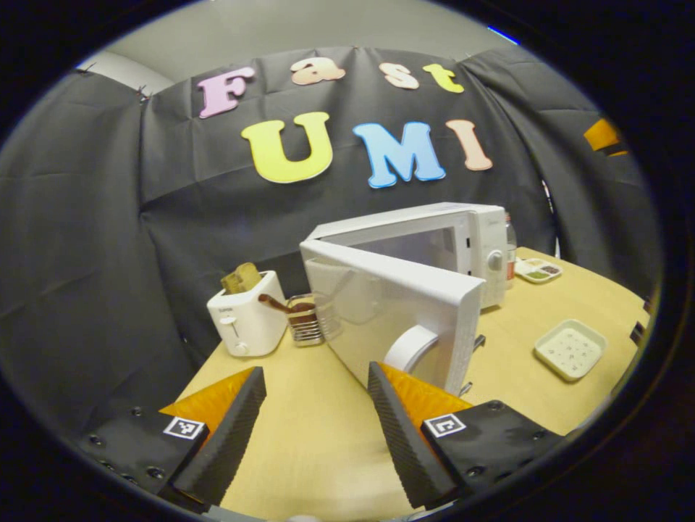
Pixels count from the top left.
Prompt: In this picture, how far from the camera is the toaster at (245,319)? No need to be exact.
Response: About 452 millimeters

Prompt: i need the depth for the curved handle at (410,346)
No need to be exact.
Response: About 147 millimeters

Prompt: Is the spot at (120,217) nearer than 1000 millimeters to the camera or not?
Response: Yes

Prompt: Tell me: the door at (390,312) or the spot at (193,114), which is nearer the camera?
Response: The door at (390,312)

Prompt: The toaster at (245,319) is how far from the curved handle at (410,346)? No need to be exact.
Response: About 411 millimeters

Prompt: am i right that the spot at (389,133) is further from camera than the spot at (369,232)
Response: Yes

